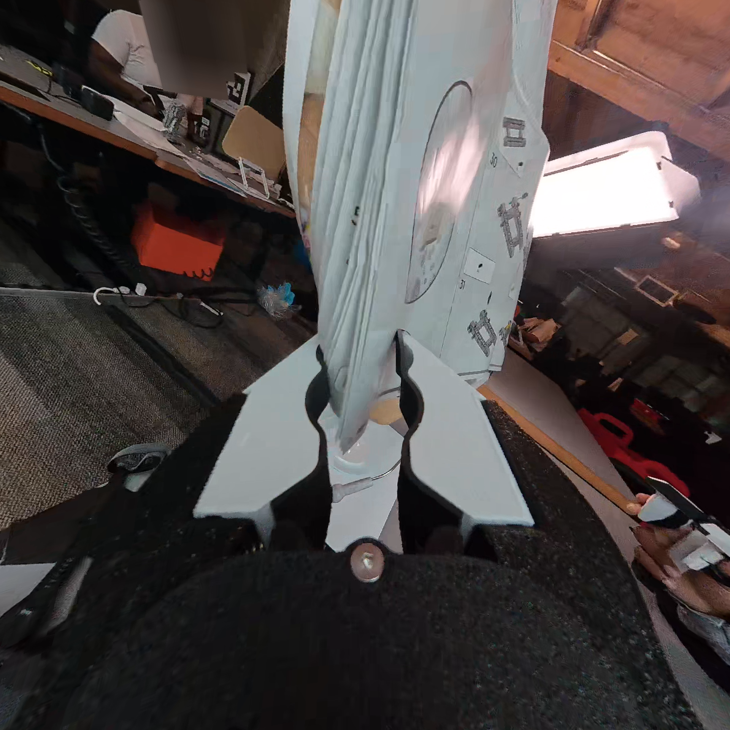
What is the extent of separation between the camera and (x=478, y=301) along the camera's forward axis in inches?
8.56

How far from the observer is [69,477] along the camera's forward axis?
785mm

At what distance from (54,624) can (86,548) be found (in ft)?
0.12

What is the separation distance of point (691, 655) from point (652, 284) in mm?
6406

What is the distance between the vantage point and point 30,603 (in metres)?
0.15

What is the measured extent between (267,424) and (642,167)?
62.7 centimetres

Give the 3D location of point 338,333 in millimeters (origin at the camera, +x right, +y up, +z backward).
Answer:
(-10, 11, -111)

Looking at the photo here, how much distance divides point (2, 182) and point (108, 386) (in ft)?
4.49

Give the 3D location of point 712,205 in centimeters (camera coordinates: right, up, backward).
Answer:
(335.5, 153.9, -295.5)

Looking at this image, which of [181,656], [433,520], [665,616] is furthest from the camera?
[665,616]

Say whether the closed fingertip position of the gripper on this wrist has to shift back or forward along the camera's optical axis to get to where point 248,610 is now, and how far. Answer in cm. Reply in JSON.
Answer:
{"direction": "back", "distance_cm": 10.7}

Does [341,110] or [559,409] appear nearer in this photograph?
[341,110]

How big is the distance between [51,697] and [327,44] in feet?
0.48

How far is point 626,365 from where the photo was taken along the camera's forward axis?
485.7cm

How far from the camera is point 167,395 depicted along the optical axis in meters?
1.14

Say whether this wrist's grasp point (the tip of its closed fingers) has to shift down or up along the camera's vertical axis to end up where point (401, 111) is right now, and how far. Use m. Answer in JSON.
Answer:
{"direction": "up", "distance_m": 0.062}

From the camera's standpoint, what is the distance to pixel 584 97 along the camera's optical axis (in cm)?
323.8

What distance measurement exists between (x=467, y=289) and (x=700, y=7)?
14.133 ft

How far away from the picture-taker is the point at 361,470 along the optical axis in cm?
34.7

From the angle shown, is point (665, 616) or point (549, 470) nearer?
point (549, 470)

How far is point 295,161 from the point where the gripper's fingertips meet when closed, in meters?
0.08

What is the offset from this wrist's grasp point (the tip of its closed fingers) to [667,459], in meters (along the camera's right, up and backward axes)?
(1.992, -0.637, -1.864)

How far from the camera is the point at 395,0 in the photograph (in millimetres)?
82

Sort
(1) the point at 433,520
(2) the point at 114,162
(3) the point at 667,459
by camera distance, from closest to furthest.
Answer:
(1) the point at 433,520
(2) the point at 114,162
(3) the point at 667,459

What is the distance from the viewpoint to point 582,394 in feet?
12.74

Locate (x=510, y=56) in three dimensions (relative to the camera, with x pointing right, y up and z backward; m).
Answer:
(0.074, 0.157, -0.155)

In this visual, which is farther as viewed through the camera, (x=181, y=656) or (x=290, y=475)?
(x=290, y=475)
